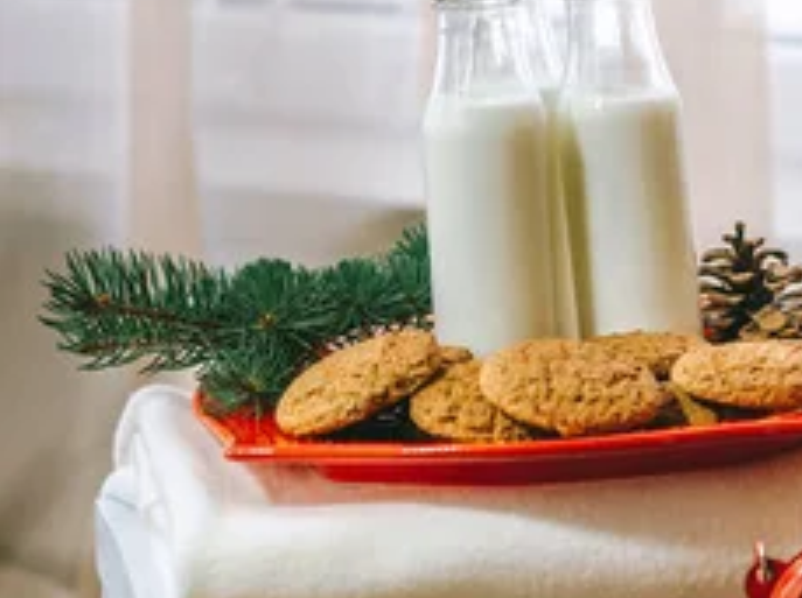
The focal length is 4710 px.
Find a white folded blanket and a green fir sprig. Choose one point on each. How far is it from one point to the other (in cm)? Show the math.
White folded blanket: at (478, 526), depth ≈ 183.0 cm
Green fir sprig: at (229, 312), depth ≈ 193.1 cm
Difference in the image plane ≈ 13.6 cm
Depth difference = 193.1 - 183.0 = 10.1 cm
Straight-line distance = √(difference in the image plane² + depth difference²) = √(13.6² + 10.1²) = 16.9 cm
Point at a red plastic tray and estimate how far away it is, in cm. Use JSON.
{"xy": [625, 452], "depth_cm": 182.9}
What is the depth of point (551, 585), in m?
1.826
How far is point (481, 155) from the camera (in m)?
1.895
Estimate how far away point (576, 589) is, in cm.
182.7
